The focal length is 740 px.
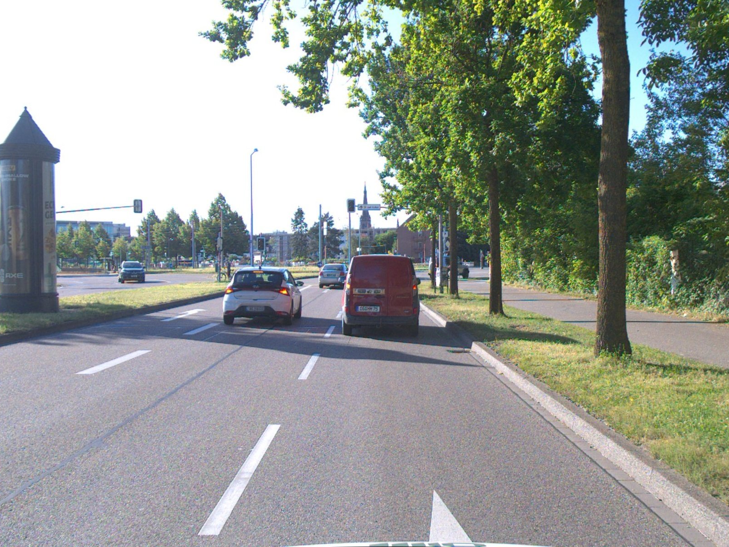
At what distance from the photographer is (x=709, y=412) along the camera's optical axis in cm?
685

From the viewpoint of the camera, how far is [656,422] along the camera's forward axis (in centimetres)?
652

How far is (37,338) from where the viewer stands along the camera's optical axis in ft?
51.1

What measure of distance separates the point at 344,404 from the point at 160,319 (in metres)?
13.4

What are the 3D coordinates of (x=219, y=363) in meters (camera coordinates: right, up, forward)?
(-2.27, -1.33, 11.60)

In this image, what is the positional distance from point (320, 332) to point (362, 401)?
904 centimetres

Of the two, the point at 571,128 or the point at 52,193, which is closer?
the point at 571,128

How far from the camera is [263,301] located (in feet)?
59.1

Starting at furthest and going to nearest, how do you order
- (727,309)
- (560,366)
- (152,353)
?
(727,309), (152,353), (560,366)

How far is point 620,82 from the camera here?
10534 millimetres

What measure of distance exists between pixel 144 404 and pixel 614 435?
502 cm

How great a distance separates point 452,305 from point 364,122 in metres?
9.09

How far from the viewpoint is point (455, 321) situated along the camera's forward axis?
19.3 meters

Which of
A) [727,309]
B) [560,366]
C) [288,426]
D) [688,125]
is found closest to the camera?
[288,426]

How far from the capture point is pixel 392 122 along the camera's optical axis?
31861 millimetres

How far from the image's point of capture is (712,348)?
1258 cm

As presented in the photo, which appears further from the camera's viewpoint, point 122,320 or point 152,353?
point 122,320

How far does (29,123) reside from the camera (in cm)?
2039

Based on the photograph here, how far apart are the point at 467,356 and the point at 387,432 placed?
6338 mm

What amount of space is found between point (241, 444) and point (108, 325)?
13452 millimetres

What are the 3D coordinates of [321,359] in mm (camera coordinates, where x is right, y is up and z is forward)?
(-718, -1388, 12479)

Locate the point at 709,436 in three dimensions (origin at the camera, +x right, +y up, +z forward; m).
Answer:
(2.81, -1.27, 5.91)

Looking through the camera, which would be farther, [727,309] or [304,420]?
[727,309]
